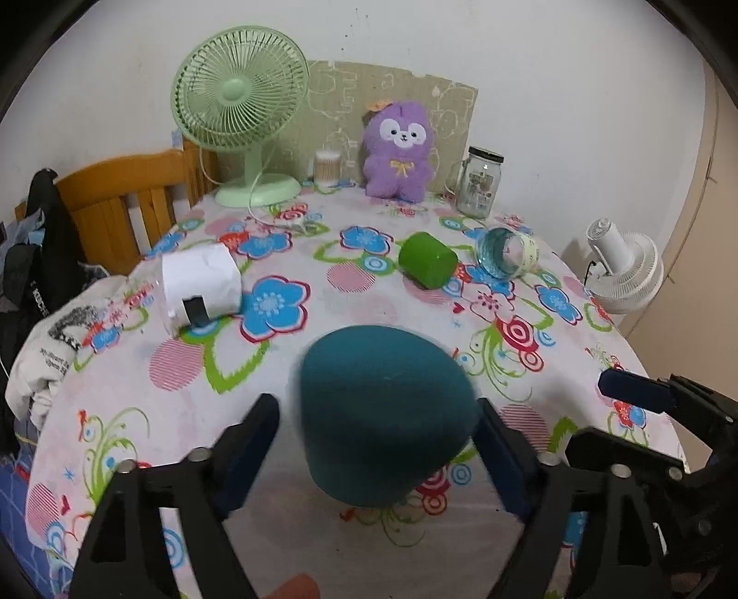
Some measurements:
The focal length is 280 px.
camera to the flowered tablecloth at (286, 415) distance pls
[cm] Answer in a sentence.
The depth of the flowered tablecloth at (286, 415) is 18.6 cm.
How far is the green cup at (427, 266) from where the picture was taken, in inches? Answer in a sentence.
From where the picture was taken, the green cup at (427, 266) is about 11.3 in away.
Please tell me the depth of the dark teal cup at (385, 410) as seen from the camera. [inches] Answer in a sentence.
The distance from the camera to the dark teal cup at (385, 410) is 3.1 in.
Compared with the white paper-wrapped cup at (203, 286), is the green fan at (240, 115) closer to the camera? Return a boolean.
False
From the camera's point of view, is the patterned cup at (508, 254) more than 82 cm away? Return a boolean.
False
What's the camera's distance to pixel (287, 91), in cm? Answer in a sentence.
In this image, the depth of pixel (287, 91) is roughly 30.0 cm.
